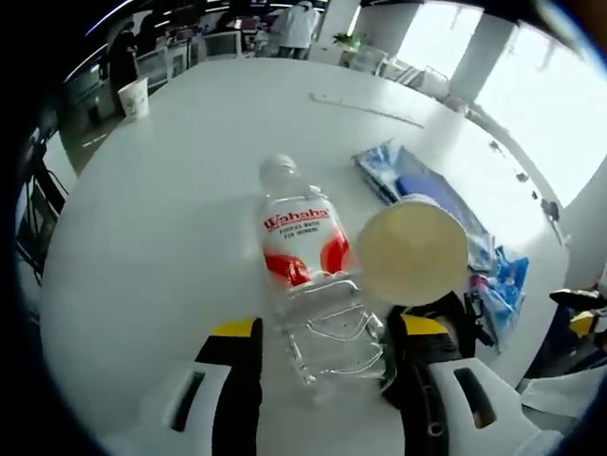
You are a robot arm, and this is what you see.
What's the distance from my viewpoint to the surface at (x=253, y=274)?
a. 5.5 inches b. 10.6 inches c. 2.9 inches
a.
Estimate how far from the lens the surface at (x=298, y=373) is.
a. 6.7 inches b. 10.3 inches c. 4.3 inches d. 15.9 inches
c.
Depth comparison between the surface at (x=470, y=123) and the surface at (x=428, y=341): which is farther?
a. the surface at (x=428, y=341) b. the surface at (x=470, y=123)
b.
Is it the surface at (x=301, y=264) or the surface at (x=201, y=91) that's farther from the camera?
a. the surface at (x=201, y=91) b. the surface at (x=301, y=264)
a.
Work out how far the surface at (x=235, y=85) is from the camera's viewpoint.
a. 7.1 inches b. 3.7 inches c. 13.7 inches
c.
